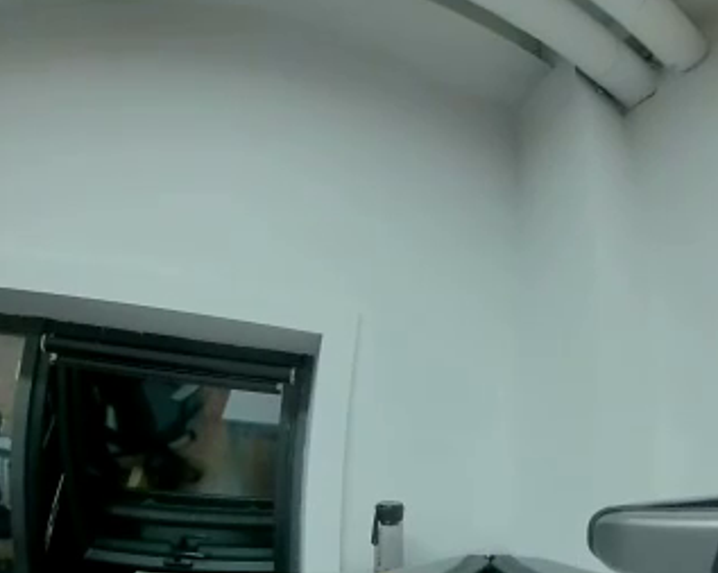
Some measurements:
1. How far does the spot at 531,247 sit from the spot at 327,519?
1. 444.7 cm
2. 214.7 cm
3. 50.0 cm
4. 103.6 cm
4
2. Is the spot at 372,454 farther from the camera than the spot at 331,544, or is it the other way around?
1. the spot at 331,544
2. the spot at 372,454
2
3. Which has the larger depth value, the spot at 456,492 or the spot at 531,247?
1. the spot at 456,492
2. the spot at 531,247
2
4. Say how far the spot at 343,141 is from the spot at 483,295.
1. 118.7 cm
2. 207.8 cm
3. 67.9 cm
3
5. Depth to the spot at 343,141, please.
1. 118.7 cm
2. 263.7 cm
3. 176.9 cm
1
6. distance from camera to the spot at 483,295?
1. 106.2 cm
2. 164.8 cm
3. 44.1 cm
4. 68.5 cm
1
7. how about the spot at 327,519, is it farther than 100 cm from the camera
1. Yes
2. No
2
